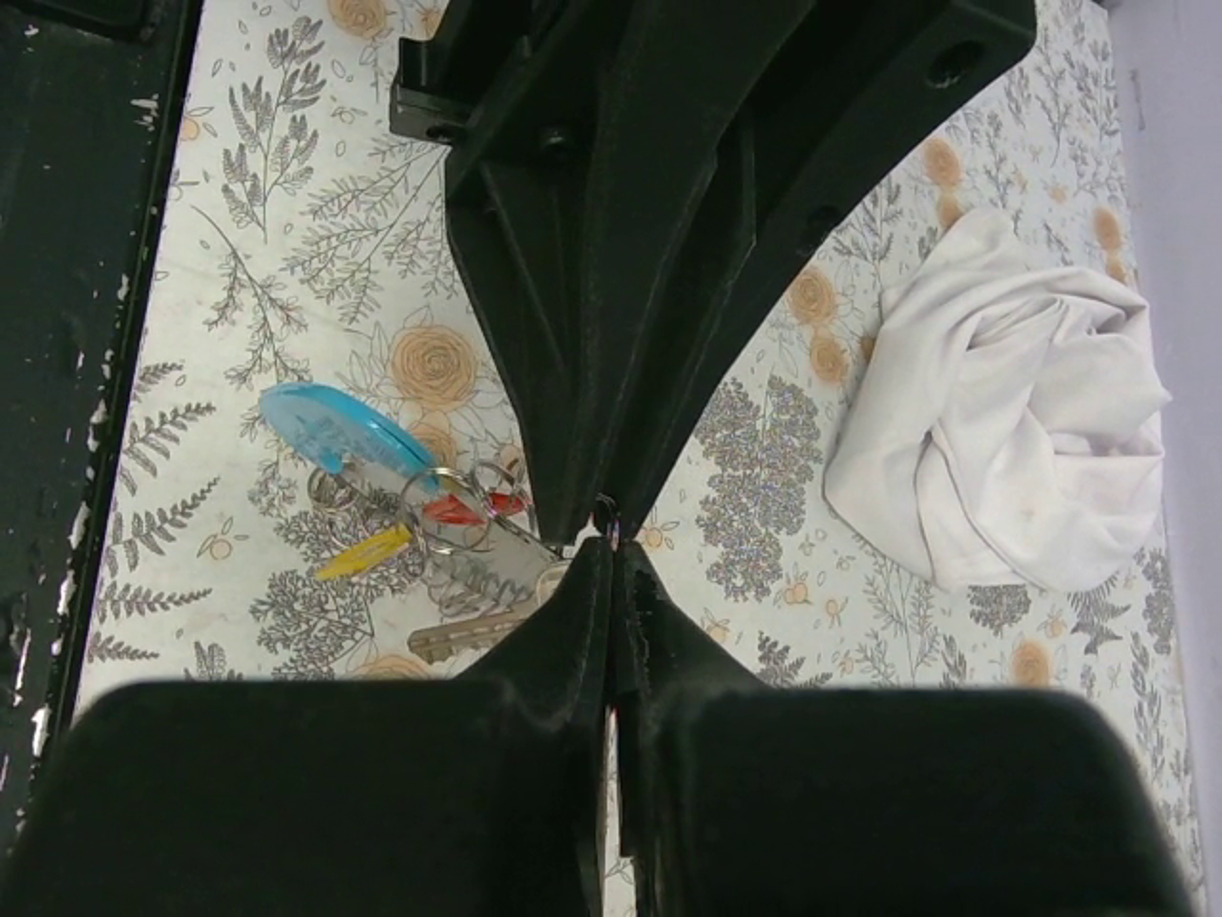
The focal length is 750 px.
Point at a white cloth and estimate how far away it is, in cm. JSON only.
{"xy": [999, 459], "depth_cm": 47.5}
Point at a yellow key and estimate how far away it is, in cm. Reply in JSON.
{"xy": [388, 543], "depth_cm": 29.8}
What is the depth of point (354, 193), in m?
0.33
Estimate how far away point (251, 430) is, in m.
0.30
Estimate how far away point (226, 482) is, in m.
0.29
